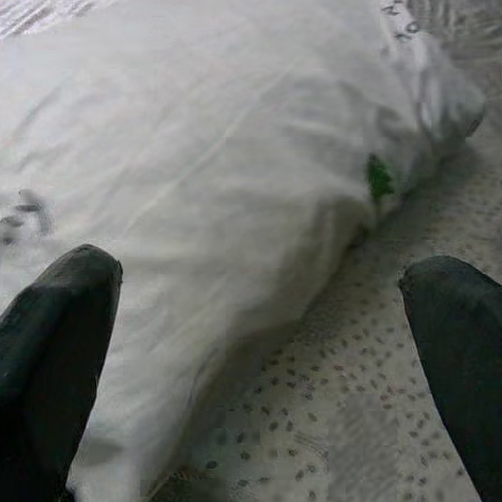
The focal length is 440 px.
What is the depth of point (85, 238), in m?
0.27
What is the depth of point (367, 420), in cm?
39.3
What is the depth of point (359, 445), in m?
0.38
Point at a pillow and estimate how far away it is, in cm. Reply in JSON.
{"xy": [217, 141], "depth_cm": 31.0}
